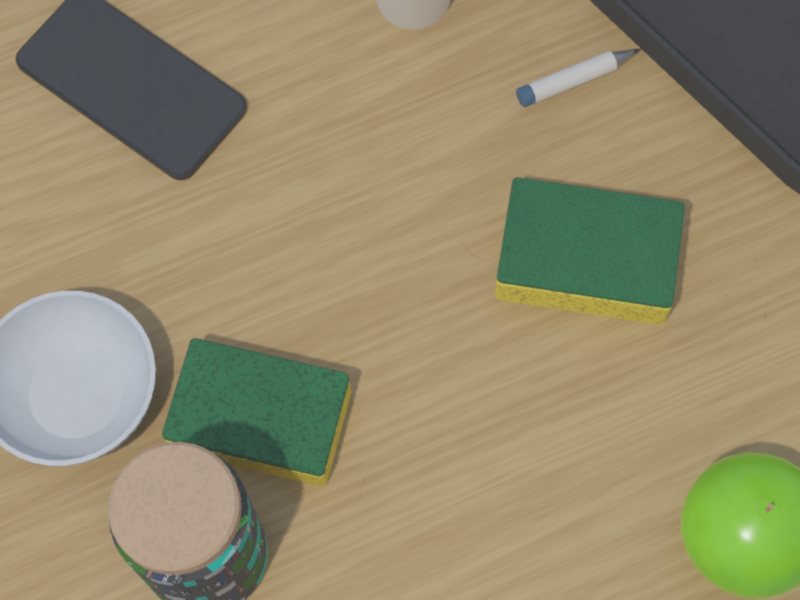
sensor-to-phone at (132,85) distance	1.07 m
nearer of the jar at (187,524) and the marker at (572,76)	the jar
depth at the sponge at (259,410)	0.97 m
camera-to-surface at (698,1) distance	1.09 m
